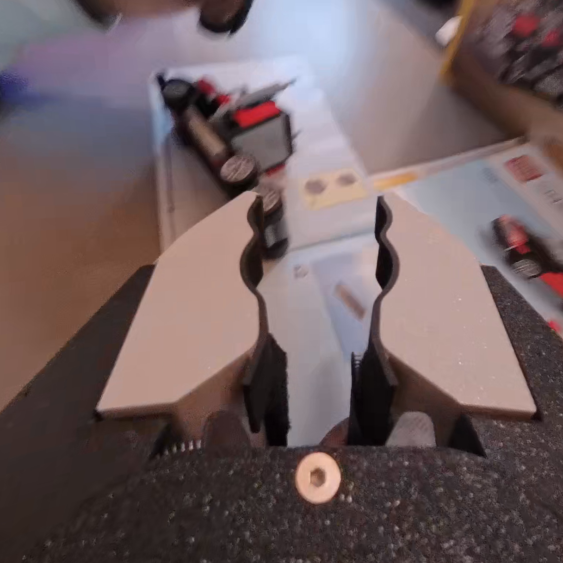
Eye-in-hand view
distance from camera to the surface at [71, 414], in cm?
7.0
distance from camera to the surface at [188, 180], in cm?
23.0
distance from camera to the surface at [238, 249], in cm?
9.9
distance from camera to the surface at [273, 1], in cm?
35.9
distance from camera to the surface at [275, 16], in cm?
34.3
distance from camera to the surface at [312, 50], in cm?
30.9
